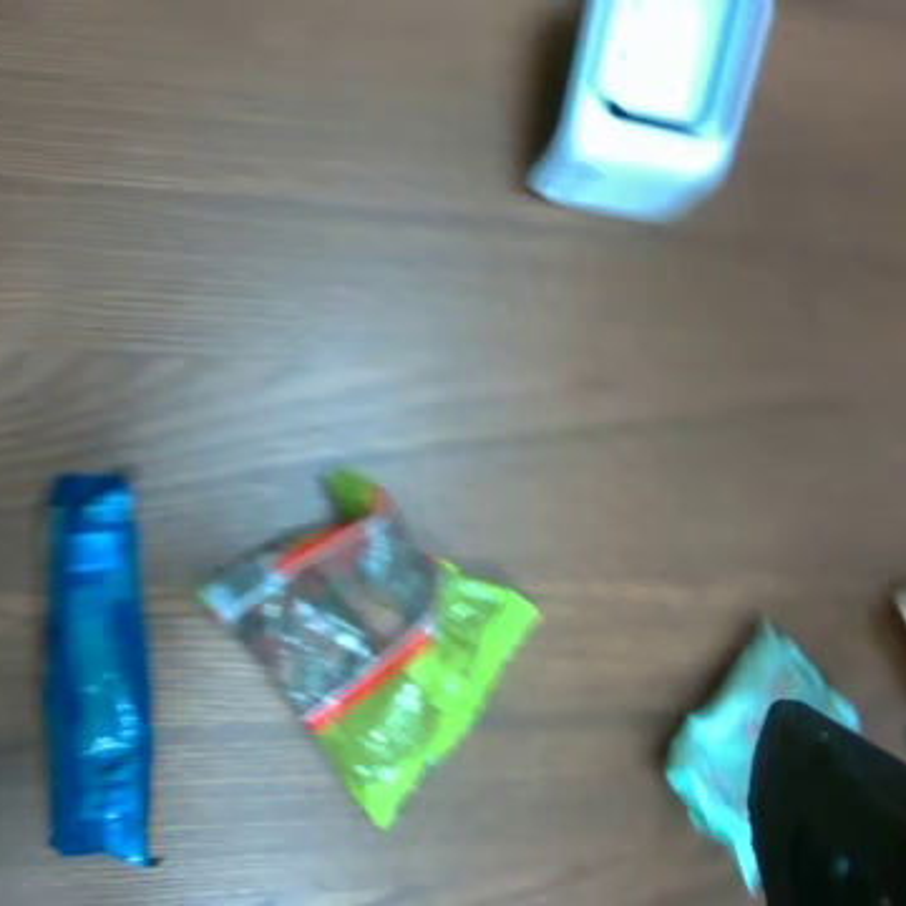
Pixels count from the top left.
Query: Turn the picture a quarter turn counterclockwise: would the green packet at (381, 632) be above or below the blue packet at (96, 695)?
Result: above
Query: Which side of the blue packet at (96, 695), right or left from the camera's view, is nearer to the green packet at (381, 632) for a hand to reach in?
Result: right
